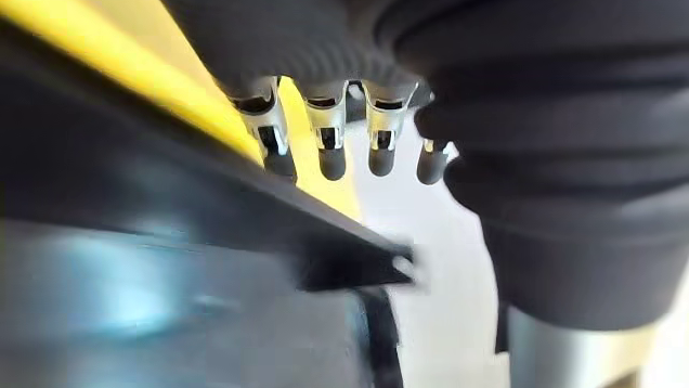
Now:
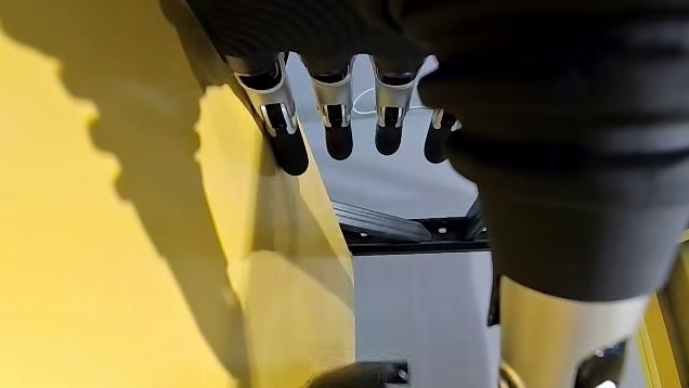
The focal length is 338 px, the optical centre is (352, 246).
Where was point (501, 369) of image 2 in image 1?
on the gripper
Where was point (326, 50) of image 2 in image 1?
on the gripper
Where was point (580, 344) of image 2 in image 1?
moved
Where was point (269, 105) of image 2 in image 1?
moved
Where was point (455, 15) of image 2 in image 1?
on the gripper
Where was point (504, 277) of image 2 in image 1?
on the gripper
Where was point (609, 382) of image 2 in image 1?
on the gripper
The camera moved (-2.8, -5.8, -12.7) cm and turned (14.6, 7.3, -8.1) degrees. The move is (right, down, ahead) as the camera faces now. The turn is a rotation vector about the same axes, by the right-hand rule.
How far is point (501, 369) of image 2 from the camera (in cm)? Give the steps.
Same point in image 1: it moves with the camera, so can't triangulate
Estimated depth ≈ 8.0 cm
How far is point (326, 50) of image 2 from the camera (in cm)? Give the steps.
Same point in image 1: it moves with the camera, so can't triangulate
Estimated depth ≈ 8.6 cm
